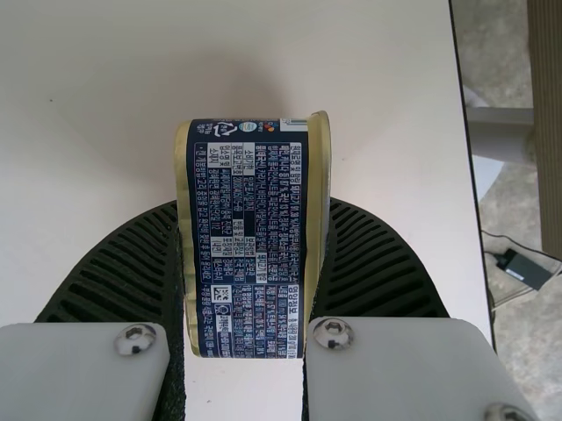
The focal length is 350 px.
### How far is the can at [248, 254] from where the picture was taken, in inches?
4.3 in

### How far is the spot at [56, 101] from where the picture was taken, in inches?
6.3 in

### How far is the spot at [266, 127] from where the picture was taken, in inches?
4.0 in

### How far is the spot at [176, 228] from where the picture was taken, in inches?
4.2 in

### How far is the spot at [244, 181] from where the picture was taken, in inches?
4.1 in

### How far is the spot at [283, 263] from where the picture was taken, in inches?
4.3 in

